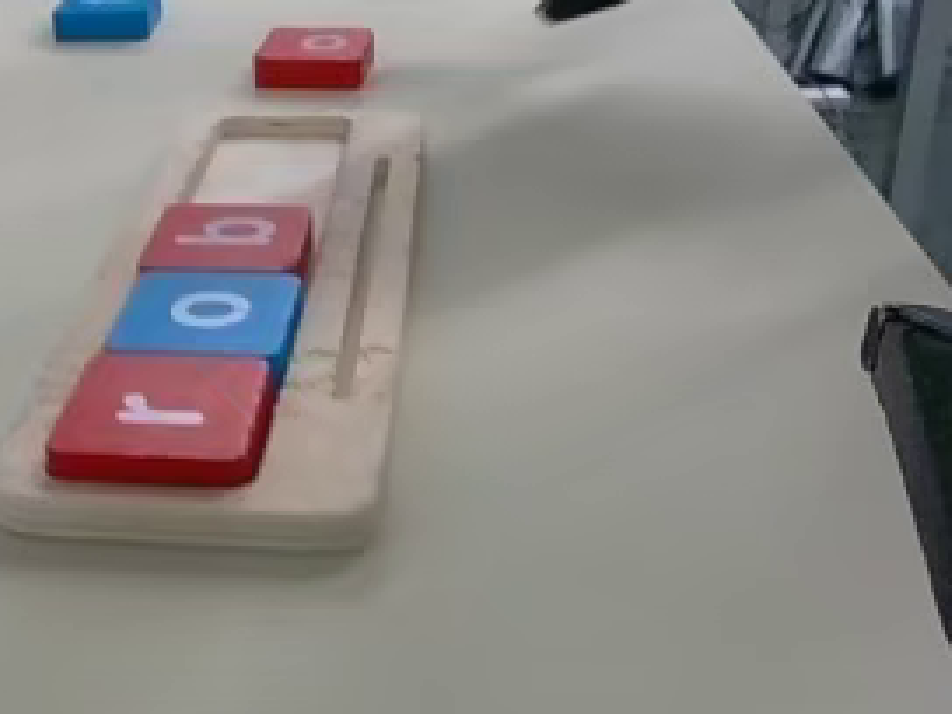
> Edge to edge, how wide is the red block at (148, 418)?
about 1.2 inches
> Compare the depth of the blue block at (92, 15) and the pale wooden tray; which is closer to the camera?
the pale wooden tray
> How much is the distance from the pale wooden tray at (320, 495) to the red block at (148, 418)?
about 1.1 inches
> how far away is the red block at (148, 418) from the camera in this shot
about 8.0 inches
